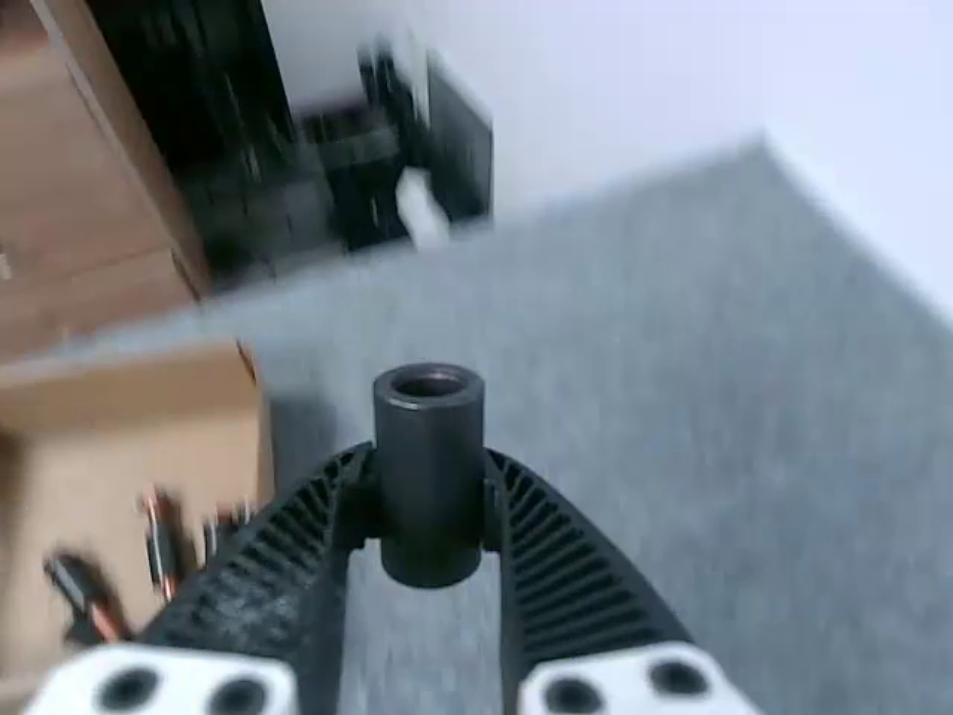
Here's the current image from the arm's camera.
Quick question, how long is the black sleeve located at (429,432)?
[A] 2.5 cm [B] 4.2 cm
B
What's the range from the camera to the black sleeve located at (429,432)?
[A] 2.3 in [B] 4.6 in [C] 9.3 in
B
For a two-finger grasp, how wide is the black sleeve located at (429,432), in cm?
1.9 cm
